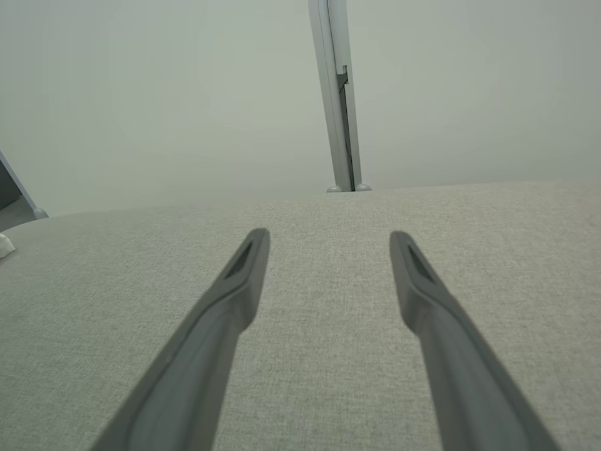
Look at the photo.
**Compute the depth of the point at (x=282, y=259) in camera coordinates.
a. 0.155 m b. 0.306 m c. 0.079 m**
b

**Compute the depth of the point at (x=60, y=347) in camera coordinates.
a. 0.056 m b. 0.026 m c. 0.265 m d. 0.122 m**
c

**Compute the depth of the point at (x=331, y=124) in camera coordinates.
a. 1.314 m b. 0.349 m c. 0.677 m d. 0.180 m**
c

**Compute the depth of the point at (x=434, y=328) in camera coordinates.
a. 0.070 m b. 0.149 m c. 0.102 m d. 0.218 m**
a

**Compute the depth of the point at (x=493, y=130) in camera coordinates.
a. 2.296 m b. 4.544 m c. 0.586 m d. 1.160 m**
c

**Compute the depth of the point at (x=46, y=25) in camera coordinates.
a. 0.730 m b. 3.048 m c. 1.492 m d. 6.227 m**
a

